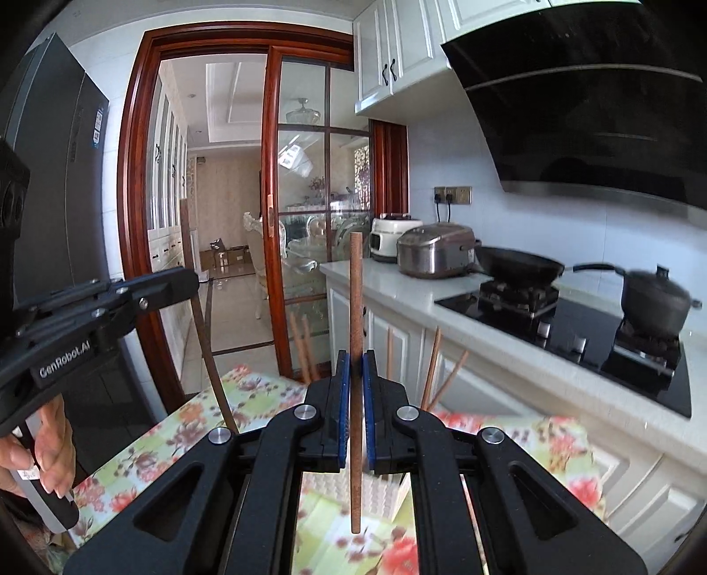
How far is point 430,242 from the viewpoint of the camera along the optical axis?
1010 mm

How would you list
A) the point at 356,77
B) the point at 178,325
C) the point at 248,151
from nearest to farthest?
1. the point at 356,77
2. the point at 178,325
3. the point at 248,151

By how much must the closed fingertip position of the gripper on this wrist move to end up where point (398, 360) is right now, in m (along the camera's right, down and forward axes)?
(0.151, 0.202, 0.805)

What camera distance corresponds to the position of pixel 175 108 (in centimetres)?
173.0

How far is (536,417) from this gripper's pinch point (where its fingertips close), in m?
0.502

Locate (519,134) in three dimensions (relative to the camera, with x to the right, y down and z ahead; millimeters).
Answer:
(558, -537, 689)

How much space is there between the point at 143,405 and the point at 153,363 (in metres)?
0.280

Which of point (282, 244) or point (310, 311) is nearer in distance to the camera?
point (282, 244)

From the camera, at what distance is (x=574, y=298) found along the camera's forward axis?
2.517 ft

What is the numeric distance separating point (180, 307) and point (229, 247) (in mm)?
3573

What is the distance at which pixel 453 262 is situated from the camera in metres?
1.050

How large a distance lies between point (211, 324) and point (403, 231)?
7.612 ft

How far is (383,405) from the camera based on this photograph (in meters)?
0.087

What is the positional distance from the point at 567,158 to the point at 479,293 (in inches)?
22.40

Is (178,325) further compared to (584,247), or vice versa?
(178,325)

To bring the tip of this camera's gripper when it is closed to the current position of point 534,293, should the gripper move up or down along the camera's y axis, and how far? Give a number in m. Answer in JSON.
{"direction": "up", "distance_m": 0.032}

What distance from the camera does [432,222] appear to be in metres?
1.454

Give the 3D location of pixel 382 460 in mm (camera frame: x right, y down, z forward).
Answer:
(7, 46, 65)

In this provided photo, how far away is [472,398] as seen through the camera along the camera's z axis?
0.638 meters

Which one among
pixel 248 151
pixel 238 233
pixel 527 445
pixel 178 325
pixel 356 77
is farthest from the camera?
pixel 238 233

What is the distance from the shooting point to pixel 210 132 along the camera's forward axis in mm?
3427

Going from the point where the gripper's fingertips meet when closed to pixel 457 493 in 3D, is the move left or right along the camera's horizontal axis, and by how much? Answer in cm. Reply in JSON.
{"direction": "right", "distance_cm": 2.2}

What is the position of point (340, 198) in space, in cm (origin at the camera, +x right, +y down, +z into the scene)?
(-8.8, -55.7, 156.2)

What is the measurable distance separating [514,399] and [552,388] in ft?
0.420

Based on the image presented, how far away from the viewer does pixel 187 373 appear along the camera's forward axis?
173.9 cm

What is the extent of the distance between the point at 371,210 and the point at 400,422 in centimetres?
168.1
